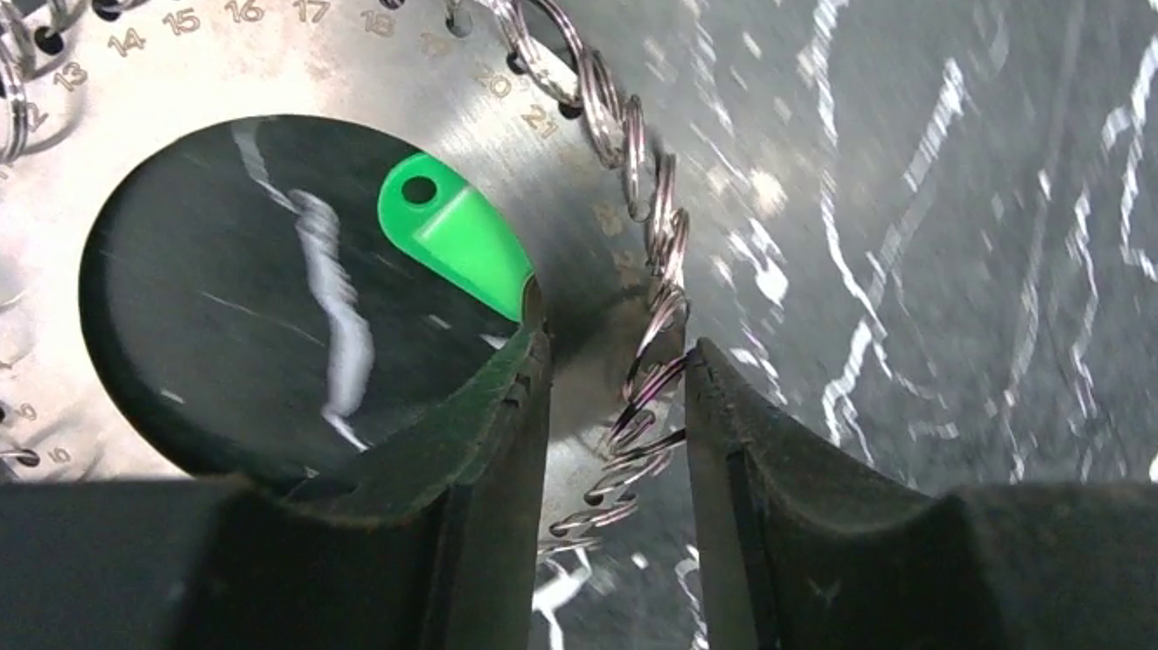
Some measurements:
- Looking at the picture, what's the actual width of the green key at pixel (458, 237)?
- About 0.018 metres across.
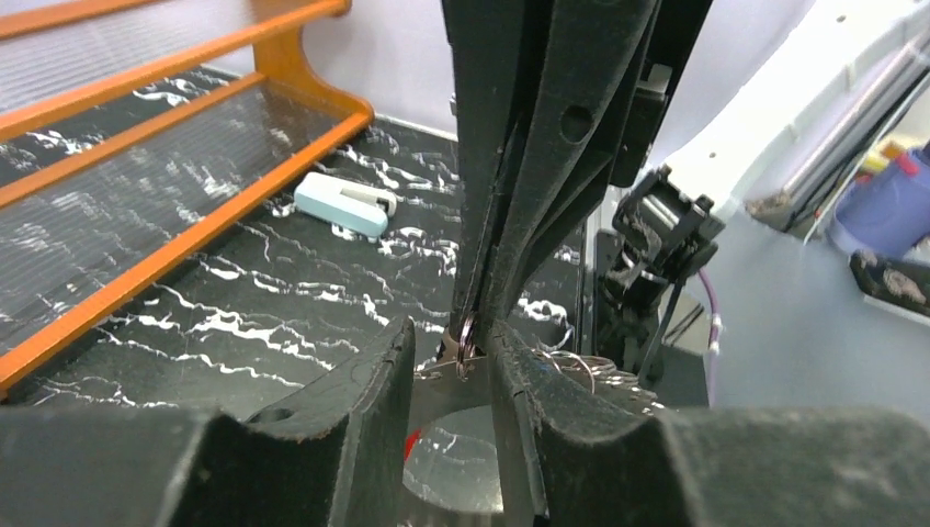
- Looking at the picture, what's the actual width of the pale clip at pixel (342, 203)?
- About 0.053 metres across.
